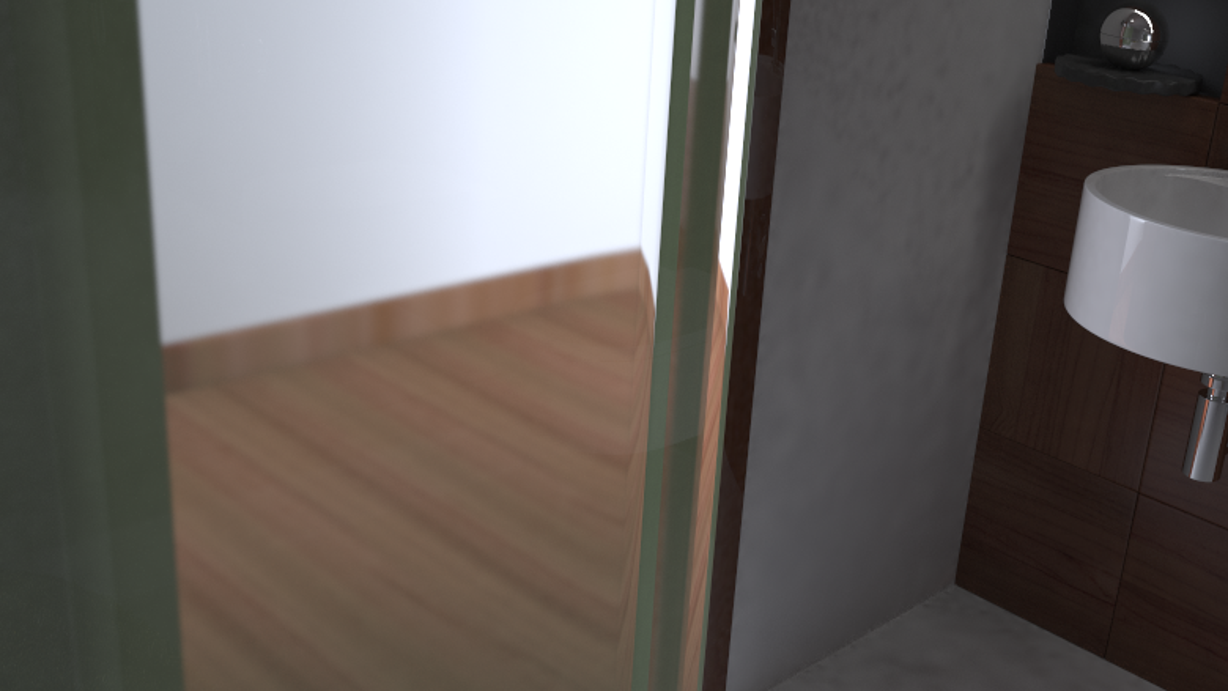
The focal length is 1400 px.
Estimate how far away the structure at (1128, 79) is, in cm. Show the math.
Edge pixels: (1054, 68), (1200, 83)
Physical size ~ 22.3 cm
Apparent size = sqrt((1200 - 1054)**2 + (83 - 68)**2) = 147 px
Depth = focal length * physical size / apparent size = 1400 * 22.3 / 147 = 212.4 cm
